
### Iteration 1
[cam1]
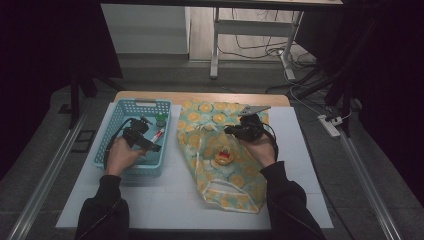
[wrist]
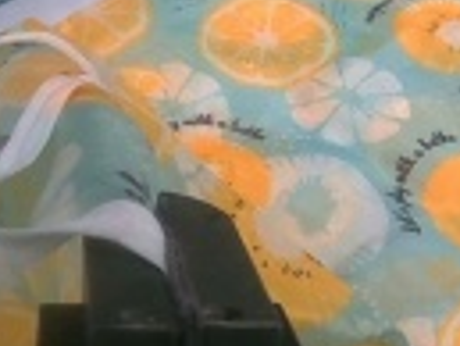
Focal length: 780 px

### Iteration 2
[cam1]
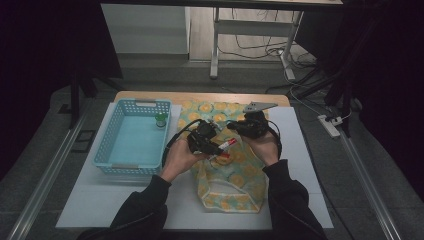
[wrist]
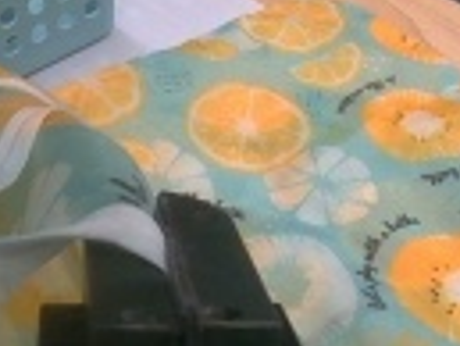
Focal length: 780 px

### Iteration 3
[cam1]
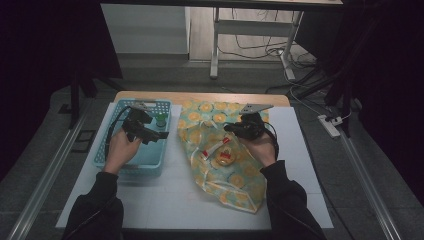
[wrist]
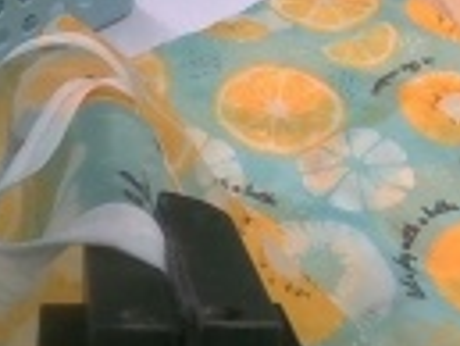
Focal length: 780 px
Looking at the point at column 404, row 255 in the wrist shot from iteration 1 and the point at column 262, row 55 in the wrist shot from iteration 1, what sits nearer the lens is the point at column 404, row 255 in the wrist shot from iteration 1.
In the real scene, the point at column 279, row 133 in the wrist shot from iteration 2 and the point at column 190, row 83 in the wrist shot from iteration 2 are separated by 47 mm, point to point.
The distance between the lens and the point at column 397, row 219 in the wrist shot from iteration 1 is 256 mm.
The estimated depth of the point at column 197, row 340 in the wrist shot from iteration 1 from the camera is 78 mm.
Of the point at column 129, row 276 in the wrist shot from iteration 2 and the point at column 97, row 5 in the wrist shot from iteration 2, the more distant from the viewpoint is the point at column 97, row 5 in the wrist shot from iteration 2.
